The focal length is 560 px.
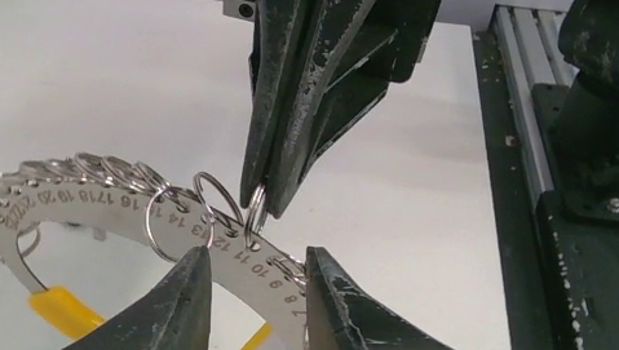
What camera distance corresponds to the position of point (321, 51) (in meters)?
0.158

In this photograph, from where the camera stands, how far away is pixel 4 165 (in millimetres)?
450

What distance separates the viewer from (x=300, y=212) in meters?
0.428

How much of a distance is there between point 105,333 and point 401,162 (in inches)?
16.45

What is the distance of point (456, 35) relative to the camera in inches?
26.96

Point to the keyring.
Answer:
[102,204]

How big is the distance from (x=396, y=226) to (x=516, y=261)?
0.298 ft

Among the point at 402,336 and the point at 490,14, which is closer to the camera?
the point at 402,336

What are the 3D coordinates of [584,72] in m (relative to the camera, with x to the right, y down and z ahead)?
(0.217, -0.080, 0.462)

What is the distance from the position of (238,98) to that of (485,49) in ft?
1.035

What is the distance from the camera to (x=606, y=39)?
421mm

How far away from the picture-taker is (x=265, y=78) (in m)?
0.159

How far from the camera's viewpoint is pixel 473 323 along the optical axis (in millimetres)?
359

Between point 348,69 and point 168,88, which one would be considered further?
point 168,88

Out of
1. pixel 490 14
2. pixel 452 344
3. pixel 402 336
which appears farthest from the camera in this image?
pixel 490 14

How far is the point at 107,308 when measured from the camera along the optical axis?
13.66 inches

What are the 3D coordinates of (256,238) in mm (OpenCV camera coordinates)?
(-16, 19, 169)

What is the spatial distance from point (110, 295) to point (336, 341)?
1.008 feet
